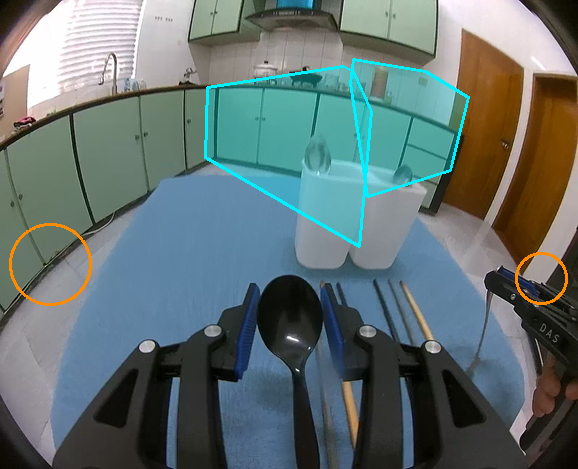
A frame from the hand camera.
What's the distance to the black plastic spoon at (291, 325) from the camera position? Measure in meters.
About 0.11 metres

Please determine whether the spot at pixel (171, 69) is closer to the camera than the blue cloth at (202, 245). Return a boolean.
False

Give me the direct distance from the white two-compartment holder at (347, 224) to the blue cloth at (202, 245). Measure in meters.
About 0.19 metres

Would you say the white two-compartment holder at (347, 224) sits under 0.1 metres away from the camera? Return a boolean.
False

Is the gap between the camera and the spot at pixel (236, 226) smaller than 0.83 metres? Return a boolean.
True

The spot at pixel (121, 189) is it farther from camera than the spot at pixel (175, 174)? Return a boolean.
False

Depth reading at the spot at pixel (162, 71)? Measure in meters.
About 1.40 metres

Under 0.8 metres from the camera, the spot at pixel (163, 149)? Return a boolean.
False

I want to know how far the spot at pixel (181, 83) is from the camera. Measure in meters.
About 1.37 metres

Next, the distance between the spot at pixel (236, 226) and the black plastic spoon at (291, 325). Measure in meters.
About 0.25 metres

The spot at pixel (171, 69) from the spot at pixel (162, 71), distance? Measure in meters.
About 0.13 metres

